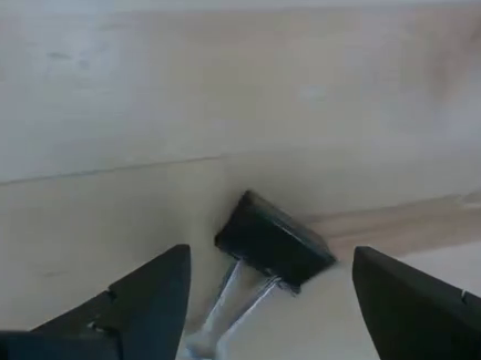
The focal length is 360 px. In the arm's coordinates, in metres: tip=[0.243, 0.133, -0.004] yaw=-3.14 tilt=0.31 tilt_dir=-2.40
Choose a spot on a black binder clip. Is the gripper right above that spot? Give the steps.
Black binder clip: at (271, 256)
Where the gripper would land: (269, 253)
Error right in the picture ≈ 0.001 m
Error up in the picture ≈ -0.001 m
Picture right, in the arm's axes = (cos(yaw), sin(yaw)) = (cos(-3.14), sin(-3.14)) = (-1.000, -0.002)
Picture up, in the arm's axes = (-sin(yaw), cos(yaw)) = (0.002, -1.000)
Move = error right × picture right + error up × picture up = 0.001 × (-1.000, -0.002) + (-0.001) × (0.002, -1.000) = (-0.001, 0.001) m
Target = tip + move = (0.243, 0.133) + (-0.001, 0.001) = (0.242, 0.134) m
Length of the move = √((-0.001)² + 0.001²) = 0.001 m
Lined up (within 0.02 m)? 0.001 < 0.02, so yes
